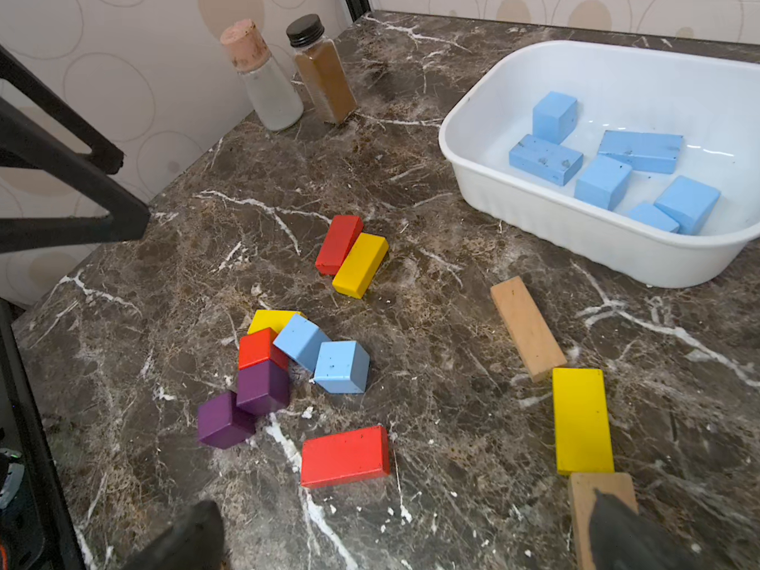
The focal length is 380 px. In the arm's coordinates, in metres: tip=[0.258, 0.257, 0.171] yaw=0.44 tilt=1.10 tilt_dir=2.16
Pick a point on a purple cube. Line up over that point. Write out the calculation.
Purple cube: at (227, 425)
Where the gripper would land: (480, 557)
Error right in the picture ≈ -0.177 m
Error up in the picture ≈ 0.078 m
Picture right, in the arm's axes = (cos(yaw), sin(yaw)) = (cos(0.44), sin(0.44)) = (0.905, 0.426)
Picture up, in the arm's axes = (-sin(yaw), cos(yaw)) = (-0.426, 0.905)
Move = error right × picture right + error up × picture up = -0.177 × (0.905, 0.426) + 0.078 × (-0.426, 0.905) = (-0.193, -0.005) m
Goal = tip + move = (0.258, 0.257) + (-0.193, -0.005) = (0.065, 0.252) m
Length of the move = √((-0.193)² + (-0.005)²) = 0.193 m
Lined up to begin with (within 0.02 m)? 0.193 ≥ 0.02, so no
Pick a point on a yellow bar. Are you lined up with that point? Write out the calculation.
Yellow bar: at (583, 437)
Where the gripper would land: (480, 557)
Error right in the picture ≈ 0.069 m
Error up in the picture ≈ 0.056 m
Picture right, in the arm's axes = (cos(yaw), sin(yaw)) = (cos(0.44), sin(0.44)) = (0.905, 0.426)
Picture up, in the arm's axes = (-sin(yaw), cos(yaw)) = (-0.426, 0.905)
Move = error right × picture right + error up × picture up = 0.069 × (0.905, 0.426) + 0.056 × (-0.426, 0.905) = (0.039, 0.080) m
Goal = tip + move = (0.258, 0.257) + (0.039, 0.080) = (0.297, 0.337) m
Length of the move = √(0.039² + 0.080²) = 0.089 m
Lined up (within 0.02 m)? 0.089 ≥ 0.02, so no
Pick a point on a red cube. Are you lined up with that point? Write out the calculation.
Red cube: at (257, 344)
Where the gripper would land: (480, 557)
Error right in the picture ≈ -0.166 m
Error up in the picture ≈ 0.140 m
Picture right, in the arm's axes = (cos(yaw), sin(yaw)) = (cos(0.44), sin(0.44)) = (0.905, 0.426)
Picture up, in the arm's axes = (-sin(yaw), cos(yaw)) = (-0.426, 0.905)
Move = error right × picture right + error up × picture up = -0.166 × (0.905, 0.426) + 0.140 × (-0.426, 0.905) = (-0.210, 0.056) m
Goal = tip + move = (0.258, 0.257) + (-0.210, 0.056) = (0.048, 0.313) m
Length of the move = √((-0.210)² + 0.056²) = 0.217 m
Lined up (within 0.02 m)? 0.217 ≥ 0.02, so no
